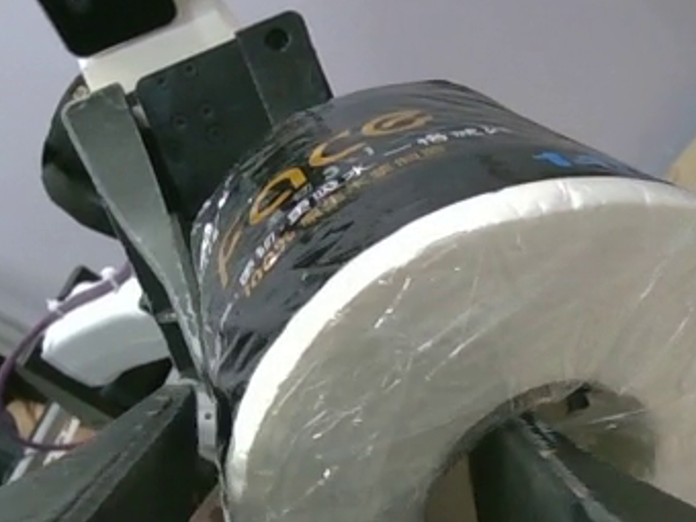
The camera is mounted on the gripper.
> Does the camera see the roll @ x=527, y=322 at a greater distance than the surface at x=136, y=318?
Nope.
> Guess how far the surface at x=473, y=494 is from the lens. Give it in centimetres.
13.4 cm.
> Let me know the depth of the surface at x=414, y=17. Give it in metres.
0.734 m.
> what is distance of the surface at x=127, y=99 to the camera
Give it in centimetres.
26.8 cm.
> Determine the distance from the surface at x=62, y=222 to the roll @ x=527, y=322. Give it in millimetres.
703 mm.
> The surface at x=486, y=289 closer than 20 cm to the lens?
Yep.
